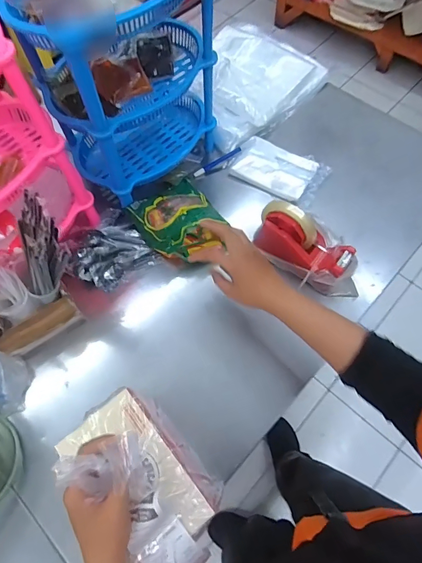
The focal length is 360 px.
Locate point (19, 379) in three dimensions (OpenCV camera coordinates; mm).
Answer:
(-303, 156, 573)

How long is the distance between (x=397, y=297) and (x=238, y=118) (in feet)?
3.682

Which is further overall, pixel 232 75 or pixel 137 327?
pixel 232 75

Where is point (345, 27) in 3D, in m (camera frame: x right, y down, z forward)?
(0.724, -1.366, 1.979)

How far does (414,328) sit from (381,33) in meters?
1.534

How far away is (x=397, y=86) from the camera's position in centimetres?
202.5

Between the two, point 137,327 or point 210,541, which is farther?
point 210,541

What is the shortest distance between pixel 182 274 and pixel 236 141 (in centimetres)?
30.1

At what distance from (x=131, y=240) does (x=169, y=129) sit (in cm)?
26.4

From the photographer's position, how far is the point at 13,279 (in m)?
0.523

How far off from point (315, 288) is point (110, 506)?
0.448 metres

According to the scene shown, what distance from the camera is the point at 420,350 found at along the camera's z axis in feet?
5.007

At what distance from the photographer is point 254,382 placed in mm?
611

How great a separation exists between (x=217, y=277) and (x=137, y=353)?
0.239 meters

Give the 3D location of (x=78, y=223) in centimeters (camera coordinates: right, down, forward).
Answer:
(-25.7, -11.3, 70.5)

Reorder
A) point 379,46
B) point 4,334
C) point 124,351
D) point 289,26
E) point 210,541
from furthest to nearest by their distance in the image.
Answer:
1. point 289,26
2. point 379,46
3. point 210,541
4. point 124,351
5. point 4,334

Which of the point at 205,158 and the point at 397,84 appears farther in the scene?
the point at 397,84

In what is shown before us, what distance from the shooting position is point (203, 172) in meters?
0.749

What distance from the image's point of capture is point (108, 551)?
1.144 ft

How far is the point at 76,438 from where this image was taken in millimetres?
441

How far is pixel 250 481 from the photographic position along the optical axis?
3.990 feet

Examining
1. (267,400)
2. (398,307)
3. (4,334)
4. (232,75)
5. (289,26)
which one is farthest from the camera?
(289,26)

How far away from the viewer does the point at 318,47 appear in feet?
6.993
